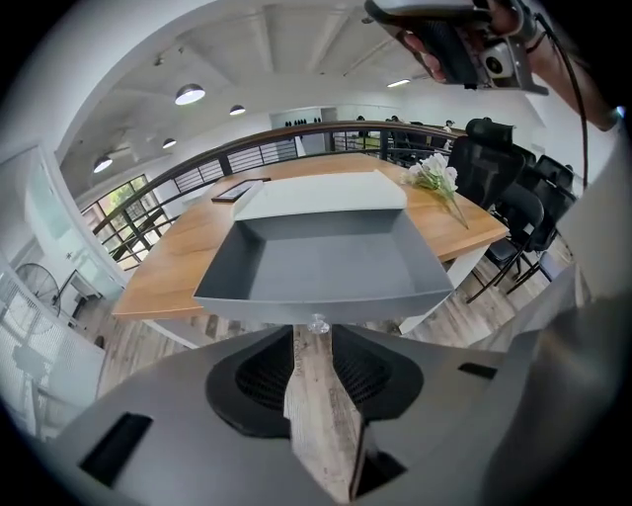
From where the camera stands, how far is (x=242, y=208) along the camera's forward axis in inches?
8.18

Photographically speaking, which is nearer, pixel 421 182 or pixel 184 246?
pixel 184 246

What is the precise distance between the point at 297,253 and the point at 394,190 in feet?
0.528

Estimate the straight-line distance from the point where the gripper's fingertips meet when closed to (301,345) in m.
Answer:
0.806

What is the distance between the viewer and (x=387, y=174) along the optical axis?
1.639ft

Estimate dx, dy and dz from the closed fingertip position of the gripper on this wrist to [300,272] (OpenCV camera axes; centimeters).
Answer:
(-2.4, -2.8, 7.7)

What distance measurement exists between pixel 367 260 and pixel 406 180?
1.257ft

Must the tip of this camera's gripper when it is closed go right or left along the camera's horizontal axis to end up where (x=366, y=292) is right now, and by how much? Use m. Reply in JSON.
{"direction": "right", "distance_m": 0.051}

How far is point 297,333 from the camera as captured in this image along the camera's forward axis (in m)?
0.810

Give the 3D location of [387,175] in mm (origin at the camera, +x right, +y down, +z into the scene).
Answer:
(278, -291, 490)

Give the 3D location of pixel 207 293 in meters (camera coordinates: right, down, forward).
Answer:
(-0.109, 0.042, 0.132)

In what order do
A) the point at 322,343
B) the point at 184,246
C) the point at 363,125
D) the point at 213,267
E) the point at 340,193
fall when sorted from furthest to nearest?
the point at 363,125, the point at 322,343, the point at 184,246, the point at 340,193, the point at 213,267

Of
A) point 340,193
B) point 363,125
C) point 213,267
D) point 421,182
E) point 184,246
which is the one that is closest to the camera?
point 213,267

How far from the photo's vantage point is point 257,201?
22.3 centimetres

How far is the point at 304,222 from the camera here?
0.693 feet

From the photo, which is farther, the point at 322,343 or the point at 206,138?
the point at 206,138

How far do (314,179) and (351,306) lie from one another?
235 mm

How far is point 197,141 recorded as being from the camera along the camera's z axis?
431.9 centimetres

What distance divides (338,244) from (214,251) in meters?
0.229

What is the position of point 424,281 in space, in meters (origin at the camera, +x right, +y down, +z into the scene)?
(0.115, 0.030, 0.132)

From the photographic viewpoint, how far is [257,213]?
0.189 metres

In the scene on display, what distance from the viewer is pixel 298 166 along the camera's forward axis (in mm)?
730

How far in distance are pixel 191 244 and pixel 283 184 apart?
254 mm

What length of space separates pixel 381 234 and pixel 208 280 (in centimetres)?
23.5

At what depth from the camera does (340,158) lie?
2.587 ft

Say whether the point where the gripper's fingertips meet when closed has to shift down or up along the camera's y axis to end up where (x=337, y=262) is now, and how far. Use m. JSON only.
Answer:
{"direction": "up", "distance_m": 0.041}
